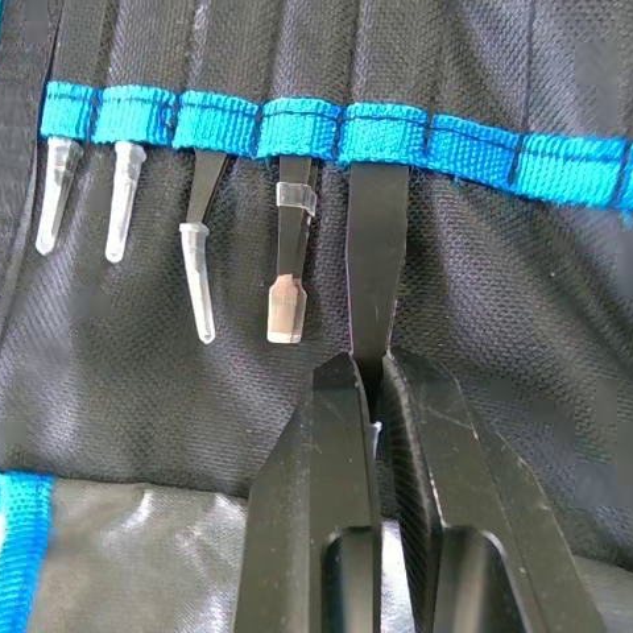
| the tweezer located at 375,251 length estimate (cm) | 4.5 |
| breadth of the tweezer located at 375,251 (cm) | 1.0 |
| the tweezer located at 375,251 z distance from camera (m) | 0.103 |
